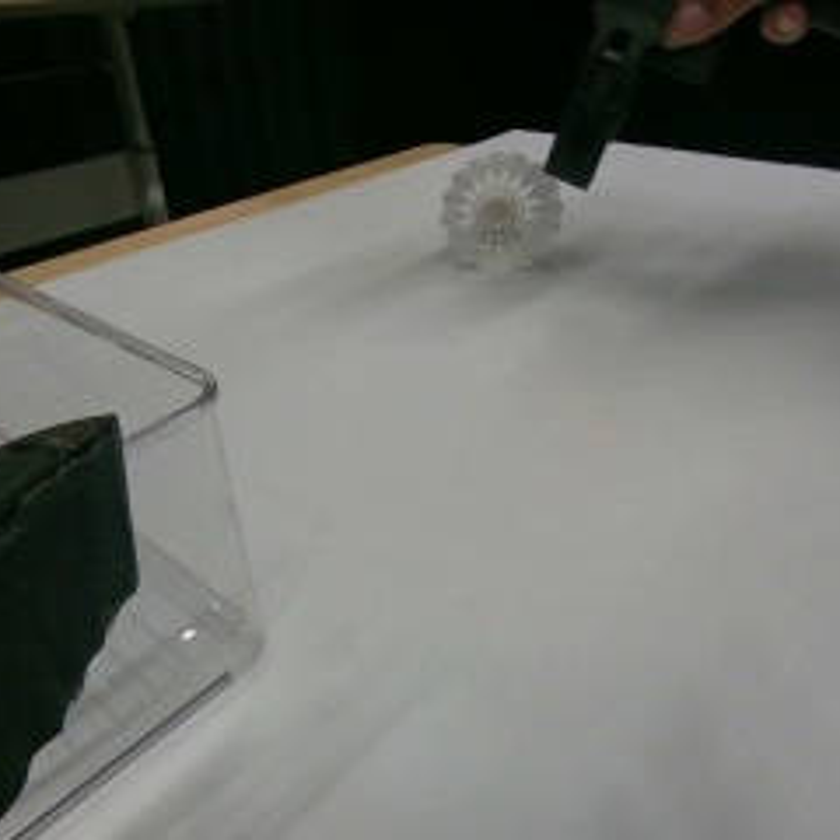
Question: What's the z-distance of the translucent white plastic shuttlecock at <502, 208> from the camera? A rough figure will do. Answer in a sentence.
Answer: The estimated depth of the translucent white plastic shuttlecock at <502, 208> from the camera is 41 centimeters.

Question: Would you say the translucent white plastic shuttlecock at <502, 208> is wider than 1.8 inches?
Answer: yes

